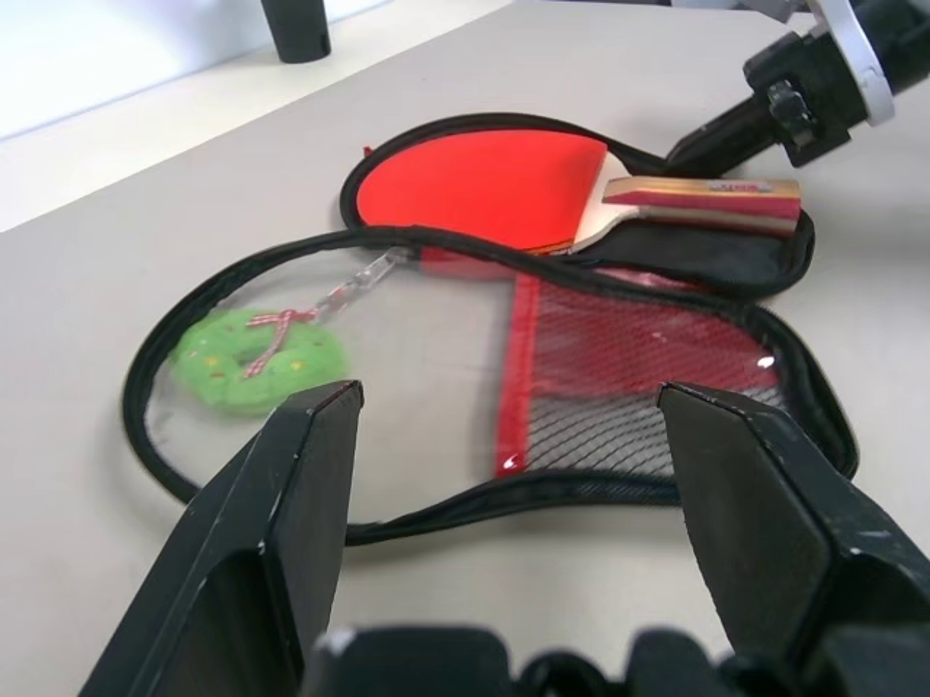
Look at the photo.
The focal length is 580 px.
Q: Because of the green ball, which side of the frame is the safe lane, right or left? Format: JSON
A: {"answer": "right"}
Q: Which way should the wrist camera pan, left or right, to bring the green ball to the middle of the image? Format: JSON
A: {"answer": "left"}
